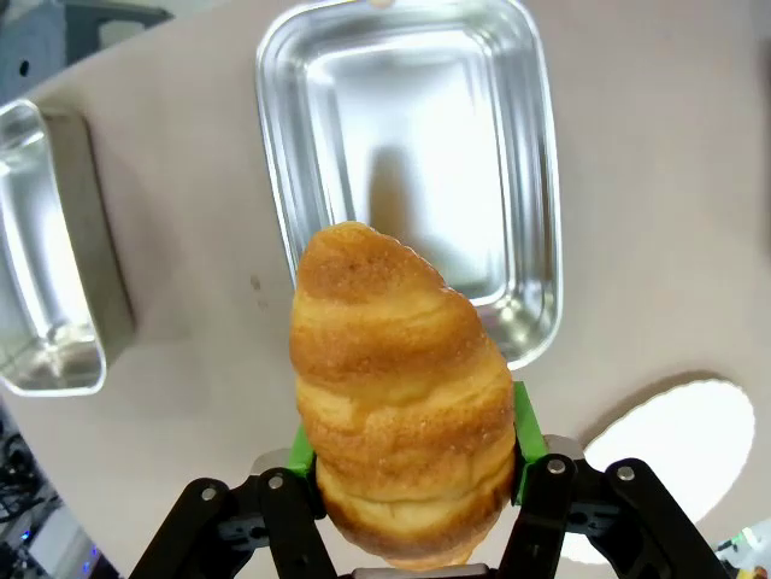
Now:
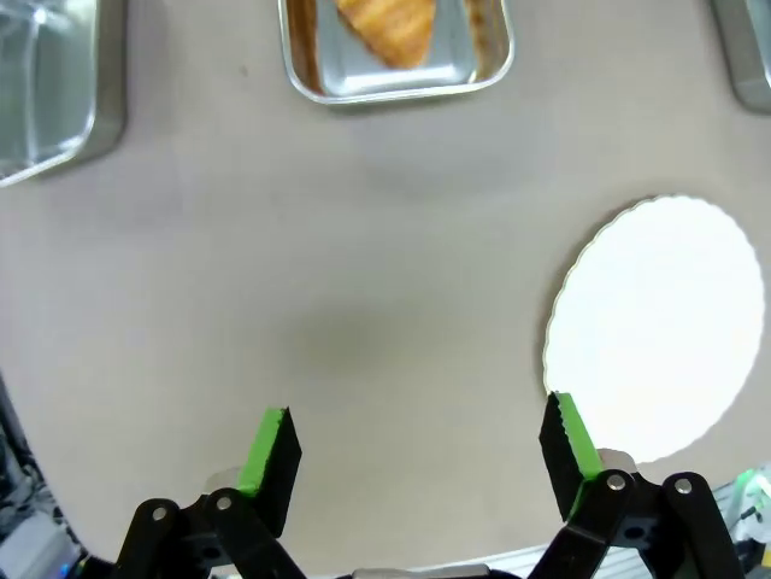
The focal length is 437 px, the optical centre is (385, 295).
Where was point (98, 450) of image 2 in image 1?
hidden
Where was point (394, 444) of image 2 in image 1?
hidden
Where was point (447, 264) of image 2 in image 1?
hidden
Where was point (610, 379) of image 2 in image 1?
hidden
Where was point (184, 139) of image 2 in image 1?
[202, 346]
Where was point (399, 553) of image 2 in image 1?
out of view
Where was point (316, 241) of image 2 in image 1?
hidden
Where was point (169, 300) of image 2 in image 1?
[212, 473]
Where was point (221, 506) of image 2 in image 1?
on the gripper
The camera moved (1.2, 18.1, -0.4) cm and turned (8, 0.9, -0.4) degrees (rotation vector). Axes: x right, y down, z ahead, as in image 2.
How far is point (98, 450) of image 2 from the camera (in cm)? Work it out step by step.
Same point in image 1: hidden, so can't triangulate
Depth ≈ 32.0 cm
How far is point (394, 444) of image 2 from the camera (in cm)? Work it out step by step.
Same point in image 1: hidden, so can't triangulate
Depth ≈ 32.1 cm
